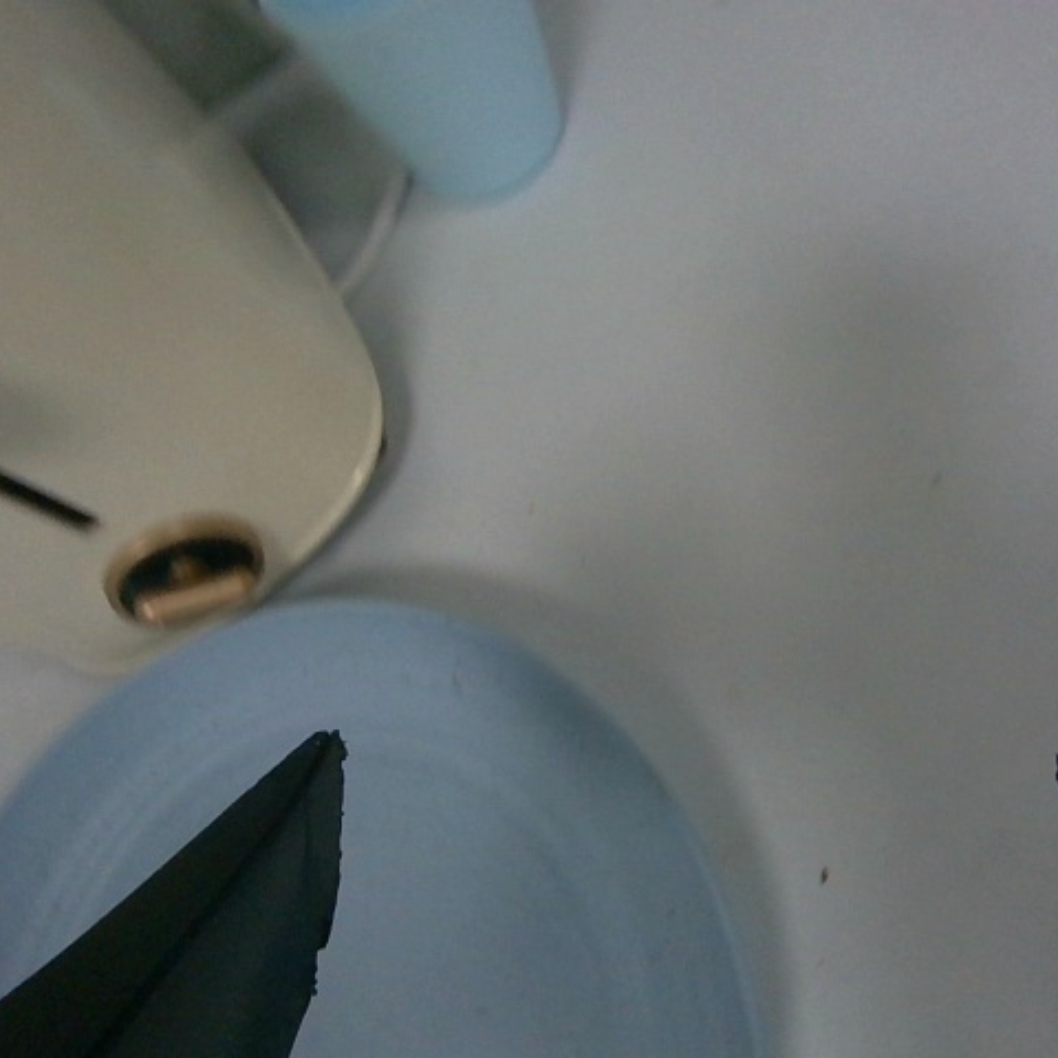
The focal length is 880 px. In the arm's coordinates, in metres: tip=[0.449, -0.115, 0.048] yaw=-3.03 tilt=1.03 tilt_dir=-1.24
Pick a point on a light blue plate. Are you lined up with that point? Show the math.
Light blue plate: at (532, 904)
Going straight down, the gripper lands at: (797, 865)
Gap right in the picture ~ -0.063 m
Gap up in the picture ~ -0.009 m
Picture right, in the arm's axes = (cos(yaw), sin(yaw)) = (cos(-3.03), sin(-3.03)) = (-0.994, -0.111)
Picture up, in the arm's axes = (-sin(yaw), cos(yaw)) = (0.111, -0.994)
Move = gap right * picture right + gap up * picture up = -0.063 * (-0.994, -0.111) + (-0.009) * (0.111, -0.994) = (0.062, 0.016) m
Target = tip + move = (0.449, -0.115) + (0.062, 0.016) = (0.511, -0.099) m
Distance to move = sqrt(0.062**2 + 0.016**2) = 0.064 m
Lined up (within 0.02 m)? 0.064 >= 0.02, so no
